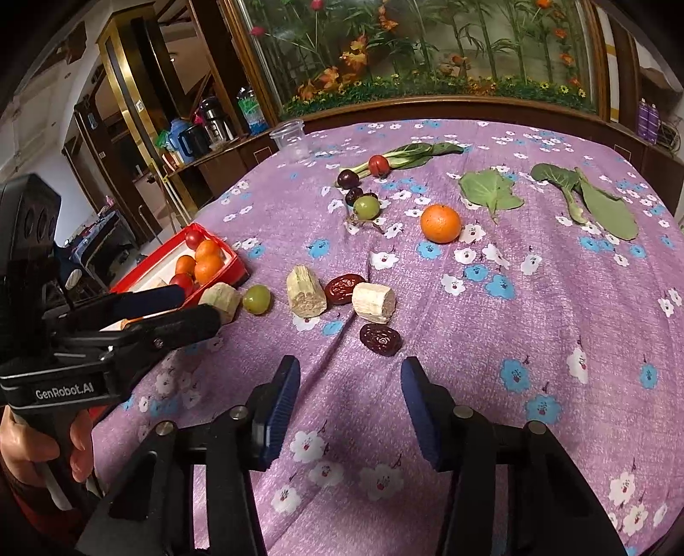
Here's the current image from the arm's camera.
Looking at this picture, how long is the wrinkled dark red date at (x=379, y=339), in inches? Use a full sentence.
Judging from the image, the wrinkled dark red date at (x=379, y=339) is about 1.1 in long.
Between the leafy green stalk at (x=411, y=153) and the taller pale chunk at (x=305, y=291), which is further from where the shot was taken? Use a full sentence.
Given the taller pale chunk at (x=305, y=291) and the leafy green stalk at (x=411, y=153), the farther one from the lens is the leafy green stalk.
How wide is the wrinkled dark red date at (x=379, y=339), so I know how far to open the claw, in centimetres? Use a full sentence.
In reality, the wrinkled dark red date at (x=379, y=339) is 1.9 cm wide.
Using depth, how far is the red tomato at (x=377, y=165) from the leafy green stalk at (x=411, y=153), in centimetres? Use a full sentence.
Measured in 3D, the distance from the red tomato at (x=377, y=165) to the leafy green stalk at (x=411, y=153) is 7.8 cm.
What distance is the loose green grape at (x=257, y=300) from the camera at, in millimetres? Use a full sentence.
The camera sees the loose green grape at (x=257, y=300) at a depth of 212 mm.
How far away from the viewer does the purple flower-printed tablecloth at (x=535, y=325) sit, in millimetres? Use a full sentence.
From where the picture was taken, the purple flower-printed tablecloth at (x=535, y=325) is about 147 mm away.
